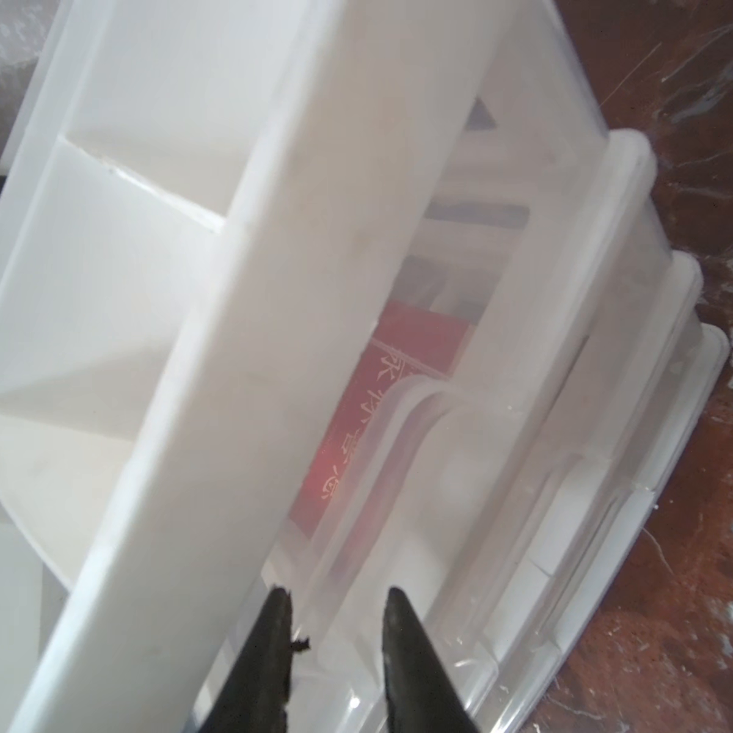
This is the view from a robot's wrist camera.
Distance of the white organizer at (275,169) from the lens?
=> 0.053 m
Does the robot need to move its hand up or down, as its camera sees things, to point at the white organizer at (275,169)?
=> up
What's the sideways correction so the jaws line up with the white organizer at (275,169)?
=> left: 0.008 m
